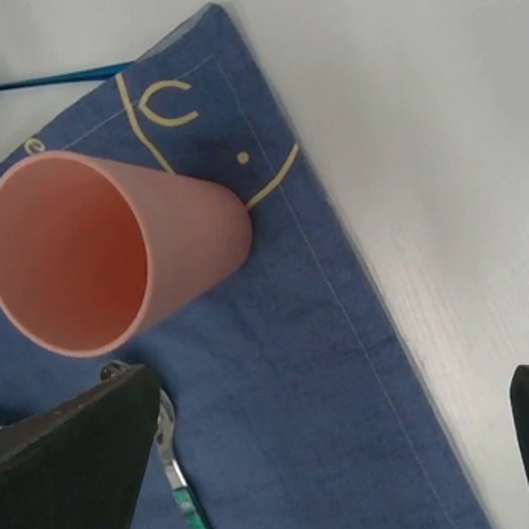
To grasp the cup at [96, 245], the jaws have to slide left.
Horizontally, the blue utensil at [99, 73] is offset from the gripper to the left.
Ignoring sideways offset, the blue utensil at [99, 73] is ahead of the fingertips along the approach axis by 0.267 metres.
From where the picture was taken, the cup at [96, 245] is about 0.317 metres away.
